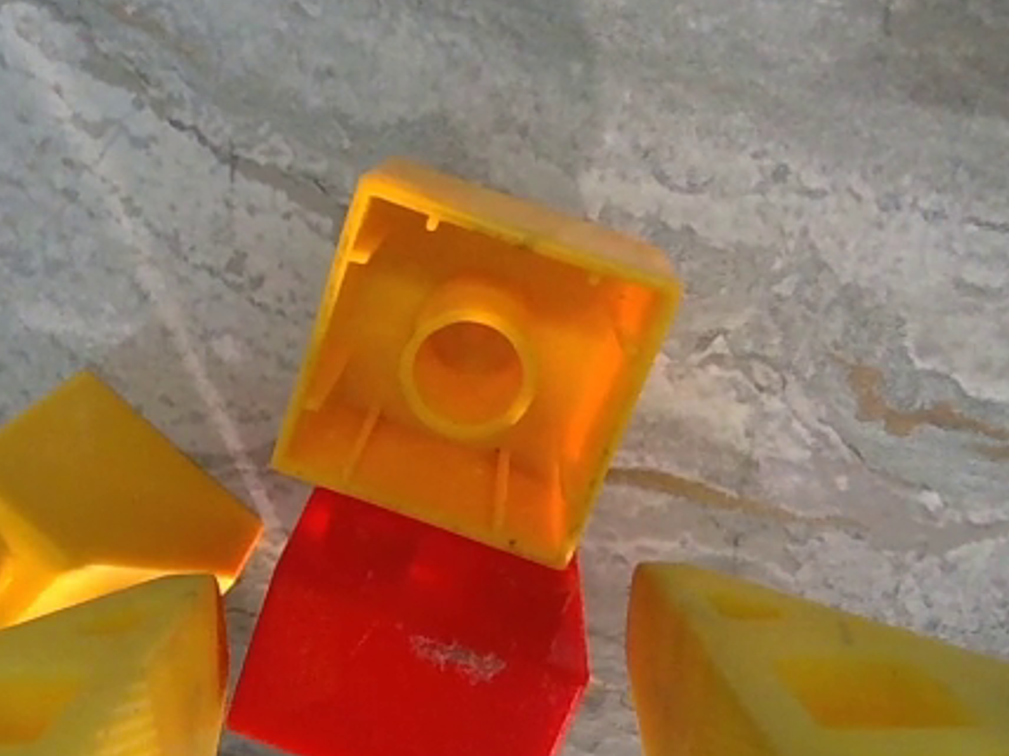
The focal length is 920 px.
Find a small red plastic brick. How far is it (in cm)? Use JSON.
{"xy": [416, 658], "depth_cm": 9.4}
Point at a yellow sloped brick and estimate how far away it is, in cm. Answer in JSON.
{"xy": [41, 528], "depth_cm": 9.3}
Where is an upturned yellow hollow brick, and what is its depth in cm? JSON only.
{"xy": [479, 361], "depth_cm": 10.2}
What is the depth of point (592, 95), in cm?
10.4
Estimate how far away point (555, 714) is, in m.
0.093
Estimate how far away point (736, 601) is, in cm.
8.2
